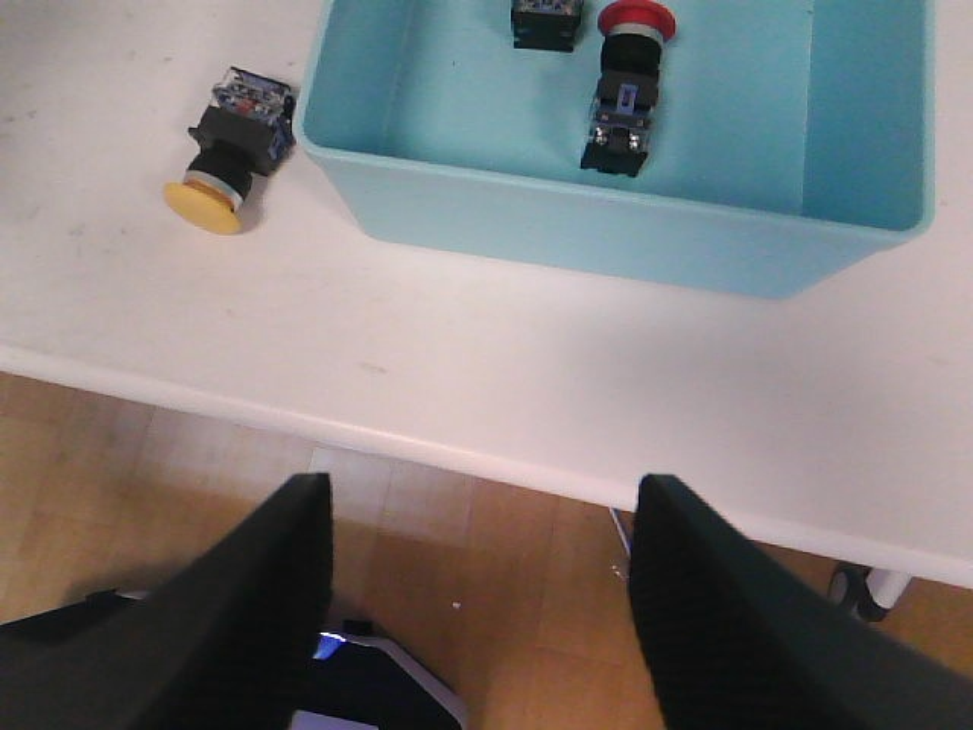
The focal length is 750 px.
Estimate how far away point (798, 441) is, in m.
0.357
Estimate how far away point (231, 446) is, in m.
1.160
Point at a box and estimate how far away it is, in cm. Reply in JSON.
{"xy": [788, 171], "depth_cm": 38.4}
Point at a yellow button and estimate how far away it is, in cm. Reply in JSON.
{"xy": [204, 206], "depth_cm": 35.7}
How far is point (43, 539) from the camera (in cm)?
111.6
